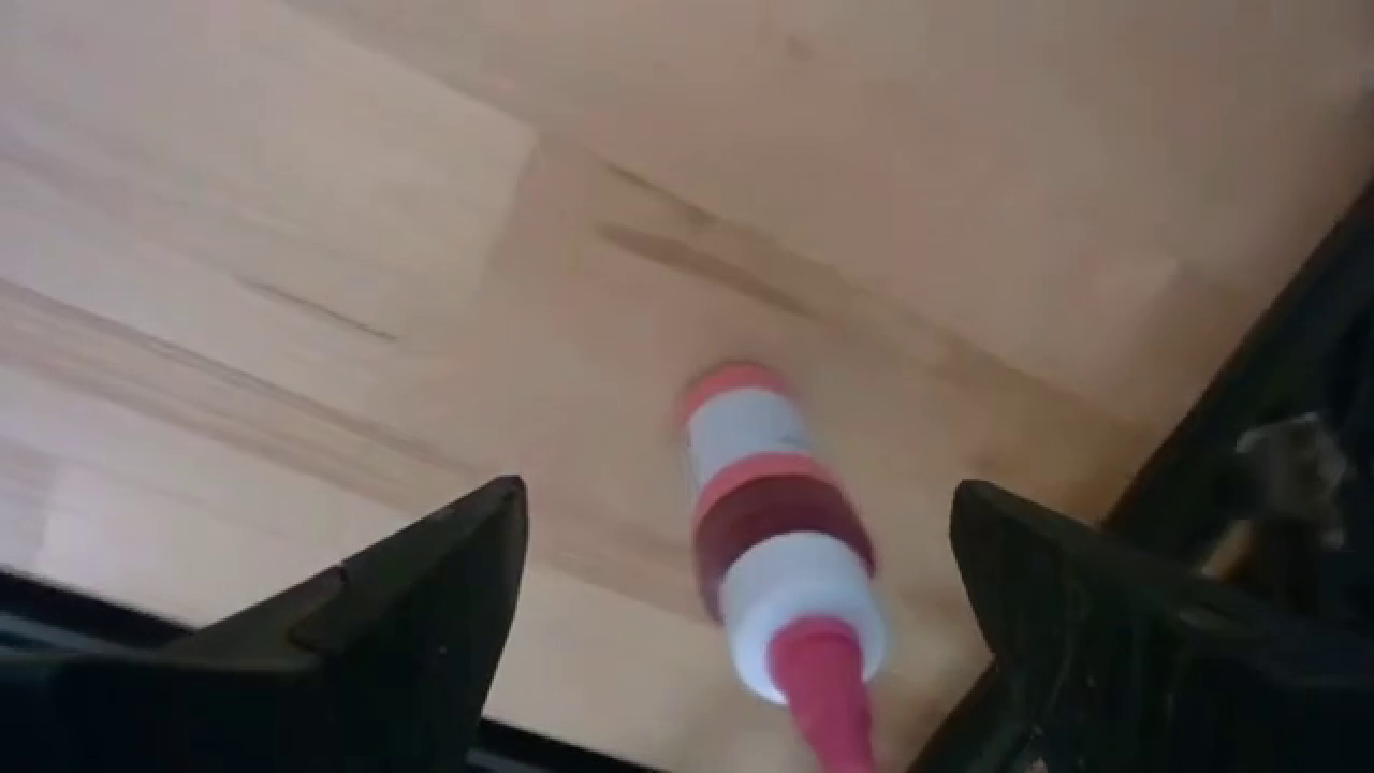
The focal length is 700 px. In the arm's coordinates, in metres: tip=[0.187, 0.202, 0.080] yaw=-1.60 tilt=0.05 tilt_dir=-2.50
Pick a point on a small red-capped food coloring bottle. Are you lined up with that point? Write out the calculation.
Small red-capped food coloring bottle: at (780, 537)
Spot straight below the gripper: (716, 327)
Gap right in the image: about 0.006 m
Gap up in the image: about -0.014 m
Image right, in the arm's axes = (cos(yaw), sin(yaw)) = (cos(-1.60), sin(-1.60)) = (-0.029, -1.000)
Image up, in the arm's axes = (-sin(yaw), cos(yaw)) = (1.000, -0.029)
Move = gap right * image right + gap up * image up = 0.006 * (-0.029, -1.000) + (-0.014) * (1.000, -0.029) = (-0.014, -0.006) m
Goal = tip + move = (0.187, 0.202) + (-0.014, -0.006) = (0.173, 0.196) m
Length of the move = sqrt((-0.014)^2 + (-0.006)^2) = 0.015 m
Lined up (within 0.02 m)? 0.015 < 0.02, so yes
